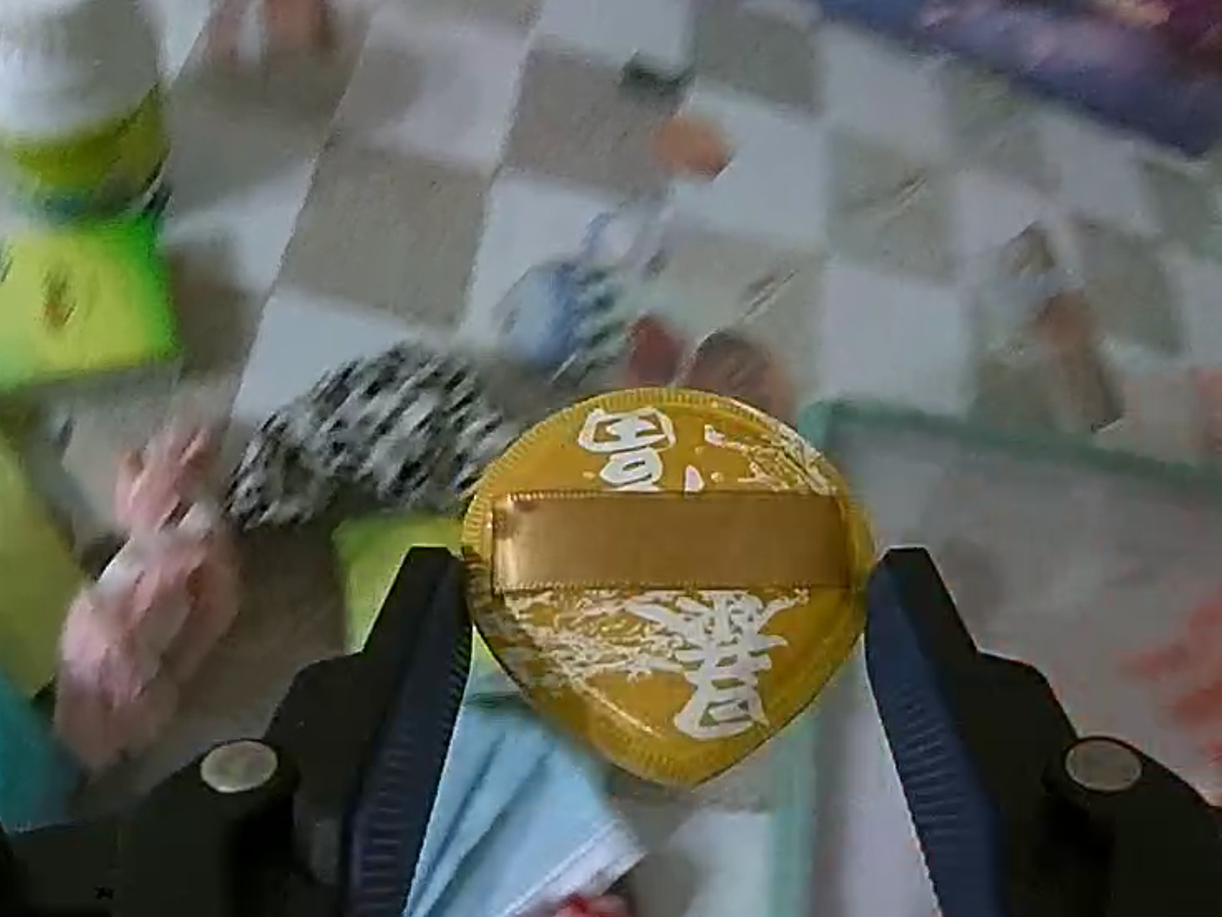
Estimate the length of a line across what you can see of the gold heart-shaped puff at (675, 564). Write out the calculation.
Physical size ~ 5.0 cm
Endpoints: (518, 690), (817, 451)
Size in pixels = sqrt((817 - 518)**2 + (690 - 451)**2) = 383 px
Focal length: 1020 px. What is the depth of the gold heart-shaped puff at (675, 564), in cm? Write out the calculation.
Depth = focal length * physical size / size in pixels = 1020 * 5.0 / 383 = 13.3 cm
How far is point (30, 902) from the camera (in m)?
0.064
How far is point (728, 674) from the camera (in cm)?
11.8
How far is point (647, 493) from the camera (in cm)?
12.7
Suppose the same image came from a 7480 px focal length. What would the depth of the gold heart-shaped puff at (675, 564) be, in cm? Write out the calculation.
Depth = focal length * physical size / size in pixels = 7480 * 5.0 / 383 = 97.7 cm
